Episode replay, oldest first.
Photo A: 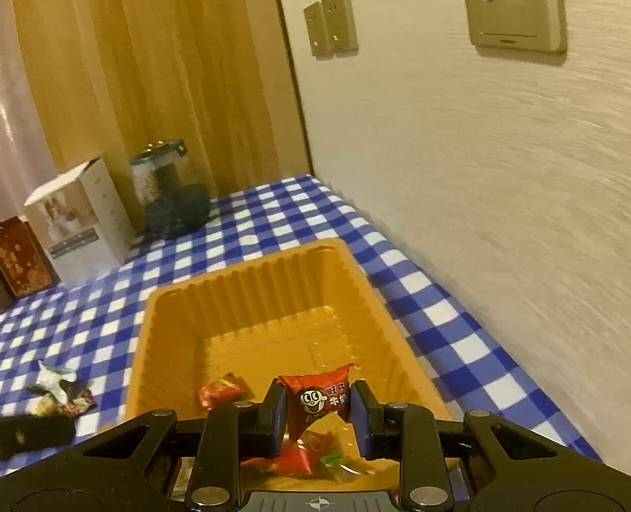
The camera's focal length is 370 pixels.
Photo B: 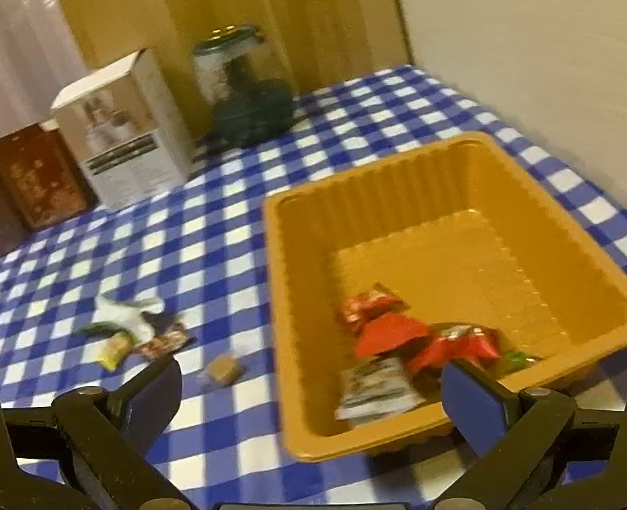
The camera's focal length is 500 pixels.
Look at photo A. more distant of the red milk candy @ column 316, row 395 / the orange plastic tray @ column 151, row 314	orange plastic tray
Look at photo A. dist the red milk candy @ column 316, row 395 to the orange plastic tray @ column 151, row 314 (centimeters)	26.2
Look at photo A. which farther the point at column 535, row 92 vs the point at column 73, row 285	point at column 73, row 285
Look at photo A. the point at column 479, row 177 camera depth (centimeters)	28.1
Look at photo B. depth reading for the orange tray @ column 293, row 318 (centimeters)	33.1
